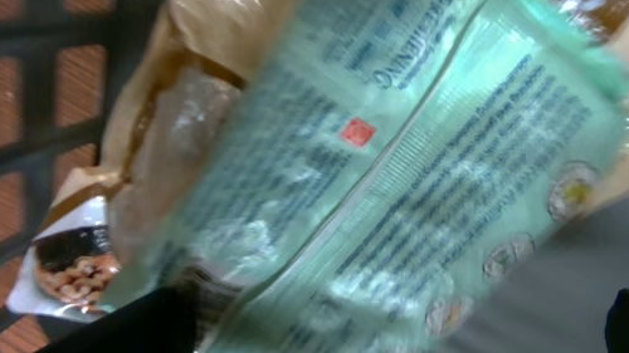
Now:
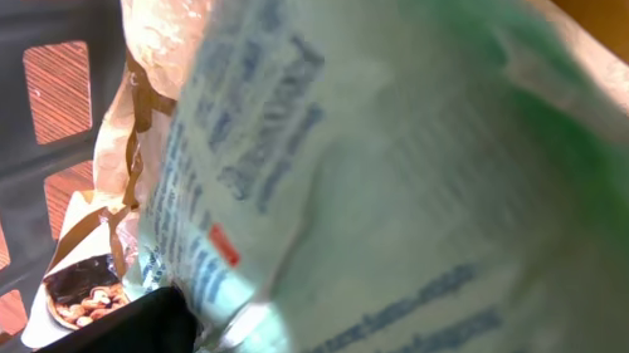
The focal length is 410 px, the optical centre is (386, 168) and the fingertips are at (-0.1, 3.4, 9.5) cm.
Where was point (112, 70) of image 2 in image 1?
[117, 69]
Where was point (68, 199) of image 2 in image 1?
[66, 174]
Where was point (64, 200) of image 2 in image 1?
[63, 175]
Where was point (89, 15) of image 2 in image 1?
[106, 26]
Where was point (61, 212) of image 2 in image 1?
[57, 186]
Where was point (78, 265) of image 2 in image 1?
[66, 233]
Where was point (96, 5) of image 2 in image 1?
[112, 19]
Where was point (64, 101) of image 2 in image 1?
[77, 92]
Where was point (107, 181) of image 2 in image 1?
[114, 154]
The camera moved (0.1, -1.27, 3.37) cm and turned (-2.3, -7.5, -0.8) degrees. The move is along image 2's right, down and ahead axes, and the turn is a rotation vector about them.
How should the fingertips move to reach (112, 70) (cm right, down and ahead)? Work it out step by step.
In image 1: (117, 69)
Lens distortion: small
With the camera's turn undone = (117, 69) rotated by (2.3, 7.5, 0.8) degrees = (187, 56)
Parallax in x = 187 - 112 = 75 px
Pixels from centre = 187 - 386 = -199 px
Depth = (focal length * move right - pixels from centre * move ahead) / parallax = (410 * 0.1 - (-199) * 3.37) / 75 = (41 - (-670.63)) / 75 = 711.63 / 75 = 9.5 cm
Right of the camera = (x - centre x) * depth / focal length = (112 - 386) * 9.5 / 410 = -6.3 cm
Down from the camera = (y - centre y) * depth / focal length = (70 - 168) * 9.5 / 410 = -2.3 cm
From the fingertips = (right, down, depth) - fingertips = (-6.3, -2.3, 9.5) - (-0.1, 3.4, 9.5) = (-6.2, -5.7, 0.0) cm
Between the fingers? no
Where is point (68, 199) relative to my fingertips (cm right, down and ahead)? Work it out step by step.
In image 1: (66, 174)
Lens distortion: small
With the camera's turn undone = (66, 174) rotated by (2.3, 7.5, 0.8) degrees = (145, 154)
Parallax in x = 145 - 68 = 77 px
Pixels from centre = 145 - 386 = -241 px
Depth = (focal length * move right - pixels from centre * move ahead) / parallax = (410 * 0.1 - (-241) * 3.37) / 77 = (41 - (-812.17)) / 77 = 853.17 / 77 = 11.1 cm
Right of the camera = (x - centre x) * depth / focal length = (68 - 386) * 11.1 / 410 = -8.6 cm
Down from the camera = (y - centre y) * depth / focal length = (199 - 168) * 11.1 / 410 = 0.8 cm
From the fingertips = (right, down, depth) - fingertips = (-8.6, 0.8, 11.1) - (-0.1, 3.4, 9.5) = (-8.5, -2.6, 1.6) cm
Between the fingers? no
